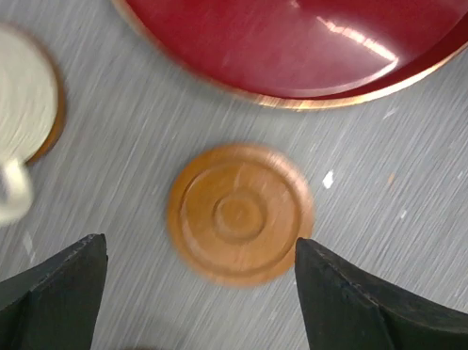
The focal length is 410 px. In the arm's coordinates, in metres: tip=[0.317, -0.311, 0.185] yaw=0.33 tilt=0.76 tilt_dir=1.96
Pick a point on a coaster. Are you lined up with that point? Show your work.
Coaster: at (240, 208)
Spot straight below the gripper: (215, 194)
Offset right in the picture: about 0.019 m
Offset up in the picture: about -0.011 m
Picture right, in the arm's axes = (cos(yaw), sin(yaw)) = (cos(0.33), sin(0.33)) = (0.946, 0.324)
Picture up, in the arm's axes = (-sin(yaw), cos(yaw)) = (-0.324, 0.946)
Move = offset right * picture right + offset up * picture up = 0.019 * (0.946, 0.324) + (-0.011) * (-0.324, 0.946) = (0.022, -0.004) m
Goal = tip + move = (0.317, -0.311) + (0.022, -0.004) = (0.339, -0.315) m
Distance to move = sqrt(0.022^2 + (-0.004)^2) = 0.022 m
Lined up (within 0.02 m)? 0.022 >= 0.02, so no
